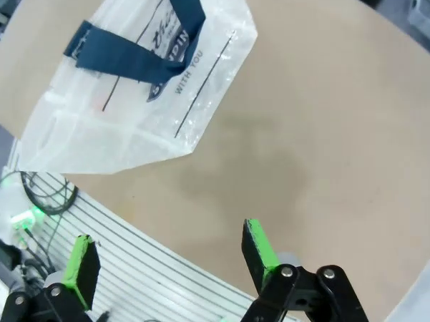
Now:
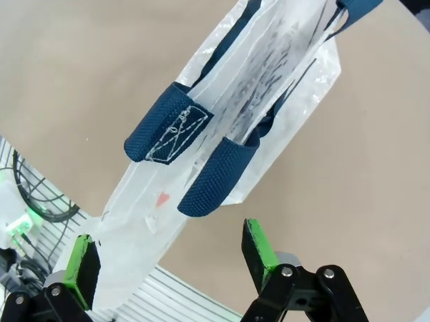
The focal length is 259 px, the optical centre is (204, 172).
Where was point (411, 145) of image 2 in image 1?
[341, 82]
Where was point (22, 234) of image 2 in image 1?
[25, 229]
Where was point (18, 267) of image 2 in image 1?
[22, 266]
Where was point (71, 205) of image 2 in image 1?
[67, 198]
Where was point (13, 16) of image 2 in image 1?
[19, 40]
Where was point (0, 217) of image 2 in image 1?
[6, 208]
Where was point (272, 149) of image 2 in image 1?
[211, 104]
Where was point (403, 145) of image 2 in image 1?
[333, 83]
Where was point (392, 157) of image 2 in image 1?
[324, 94]
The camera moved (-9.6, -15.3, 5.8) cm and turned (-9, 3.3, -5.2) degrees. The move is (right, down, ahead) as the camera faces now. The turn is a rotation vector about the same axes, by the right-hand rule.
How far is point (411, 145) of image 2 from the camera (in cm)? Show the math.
Match in image 1: (341, 82)
Lens distortion: too large to triangulate
Depth ≈ 31.7 cm
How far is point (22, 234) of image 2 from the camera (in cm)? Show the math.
Match in image 1: (25, 229)
Lens distortion: too large to triangulate
Depth ≈ 59.1 cm
